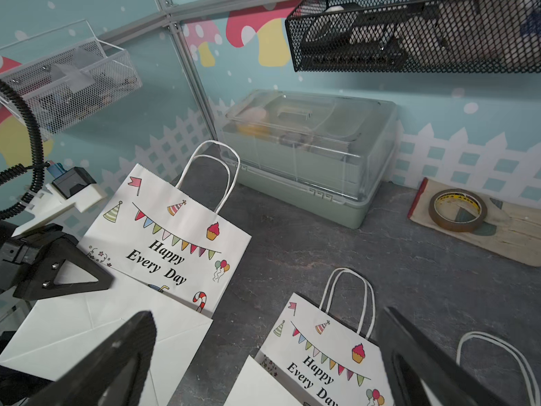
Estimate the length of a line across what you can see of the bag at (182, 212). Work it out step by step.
Real size ≈ 19.3 cm
Opposite edges: (123, 183), (246, 245)
Size in the image = √((246 − 123)² + (245 − 183)²) = 138 px
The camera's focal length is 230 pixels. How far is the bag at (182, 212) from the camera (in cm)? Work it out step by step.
Distance = focal length × real size / size in the image = 230 × 19.3 / 138 = 32.2 cm
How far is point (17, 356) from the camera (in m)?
0.275
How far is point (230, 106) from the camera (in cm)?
85.3
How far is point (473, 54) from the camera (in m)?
0.284
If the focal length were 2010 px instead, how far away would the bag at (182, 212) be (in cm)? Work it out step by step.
Distance = focal length × real size / size in the image = 2010 × 19.3 / 138 = 281.1 cm
